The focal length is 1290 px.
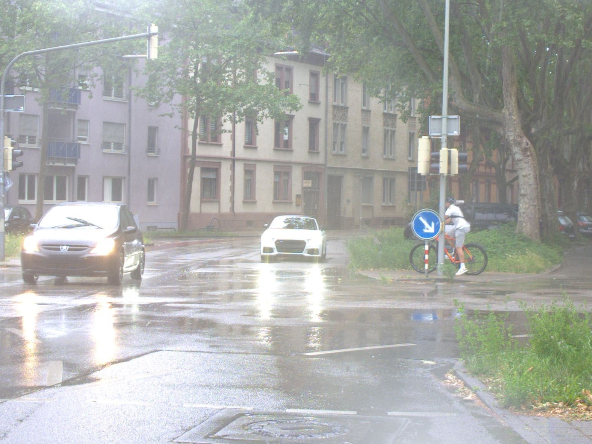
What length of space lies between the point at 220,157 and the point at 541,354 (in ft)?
210

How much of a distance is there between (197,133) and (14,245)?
41033 mm

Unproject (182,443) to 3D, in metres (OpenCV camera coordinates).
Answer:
(-0.71, 1.37, 8.02)

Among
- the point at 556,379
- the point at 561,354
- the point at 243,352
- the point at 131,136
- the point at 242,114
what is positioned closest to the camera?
the point at 556,379

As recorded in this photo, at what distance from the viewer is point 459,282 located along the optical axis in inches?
1071

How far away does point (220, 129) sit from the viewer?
75.0 meters

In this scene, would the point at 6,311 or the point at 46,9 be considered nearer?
the point at 6,311

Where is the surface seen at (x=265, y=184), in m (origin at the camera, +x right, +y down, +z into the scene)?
(-1.92, -2.33, 79.53)

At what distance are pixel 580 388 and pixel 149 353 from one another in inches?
167

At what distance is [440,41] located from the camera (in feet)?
135

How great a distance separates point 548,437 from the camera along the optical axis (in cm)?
842

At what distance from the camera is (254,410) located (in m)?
9.26

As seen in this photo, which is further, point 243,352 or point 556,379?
point 243,352

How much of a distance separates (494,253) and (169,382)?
811 inches

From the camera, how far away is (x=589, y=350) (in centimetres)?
1068

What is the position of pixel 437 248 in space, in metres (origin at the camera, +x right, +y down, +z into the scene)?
(3.04, 0.58, 27.73)

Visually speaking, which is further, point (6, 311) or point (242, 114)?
point (242, 114)

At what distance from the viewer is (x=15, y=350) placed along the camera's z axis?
29.8 meters

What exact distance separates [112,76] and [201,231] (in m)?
13.5

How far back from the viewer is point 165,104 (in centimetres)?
7044

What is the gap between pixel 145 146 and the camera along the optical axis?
69145 millimetres

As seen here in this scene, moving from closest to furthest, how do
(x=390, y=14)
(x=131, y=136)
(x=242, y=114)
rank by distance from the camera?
(x=390, y=14)
(x=242, y=114)
(x=131, y=136)

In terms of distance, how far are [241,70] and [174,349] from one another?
54.3 metres
